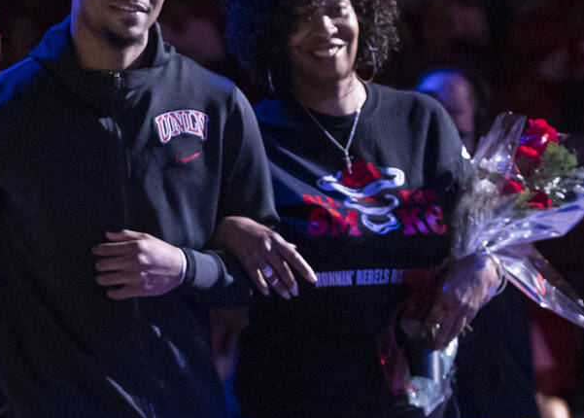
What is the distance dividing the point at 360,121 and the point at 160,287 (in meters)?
1.15

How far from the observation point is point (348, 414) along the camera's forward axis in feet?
17.5

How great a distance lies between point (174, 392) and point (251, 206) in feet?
1.61

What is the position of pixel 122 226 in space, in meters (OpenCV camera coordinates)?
(-0.30, 0.03, 4.77)

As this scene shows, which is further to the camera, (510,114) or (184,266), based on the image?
(510,114)

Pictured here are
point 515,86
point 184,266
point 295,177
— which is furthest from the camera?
point 515,86

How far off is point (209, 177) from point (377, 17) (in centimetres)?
138

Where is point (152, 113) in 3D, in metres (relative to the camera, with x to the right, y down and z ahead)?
(-0.25, -0.17, 4.86)

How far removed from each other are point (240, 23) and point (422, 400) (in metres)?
1.17

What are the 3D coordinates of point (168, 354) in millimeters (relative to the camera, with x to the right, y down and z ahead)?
(-219, 258, 4776)

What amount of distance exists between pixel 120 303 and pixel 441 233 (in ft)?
3.63

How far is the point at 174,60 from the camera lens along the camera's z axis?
5095mm

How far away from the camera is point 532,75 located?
1461 cm

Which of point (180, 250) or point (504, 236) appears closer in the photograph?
point (180, 250)

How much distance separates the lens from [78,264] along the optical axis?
4729 millimetres

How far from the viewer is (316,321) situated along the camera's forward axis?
5.41 m

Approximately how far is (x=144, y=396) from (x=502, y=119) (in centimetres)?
143

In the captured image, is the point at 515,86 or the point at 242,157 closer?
the point at 242,157

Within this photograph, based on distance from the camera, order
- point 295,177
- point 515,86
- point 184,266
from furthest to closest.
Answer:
point 515,86, point 295,177, point 184,266

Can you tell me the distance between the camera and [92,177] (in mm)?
4769

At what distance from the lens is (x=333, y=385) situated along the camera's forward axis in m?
5.35

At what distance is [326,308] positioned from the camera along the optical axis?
541 centimetres

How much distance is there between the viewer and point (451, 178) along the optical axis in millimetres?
5726
